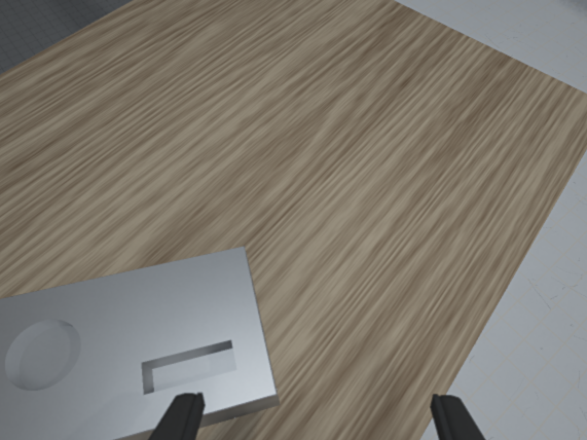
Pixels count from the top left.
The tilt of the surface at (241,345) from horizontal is 0°.
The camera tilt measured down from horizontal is 59°.
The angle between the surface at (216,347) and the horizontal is 87°.
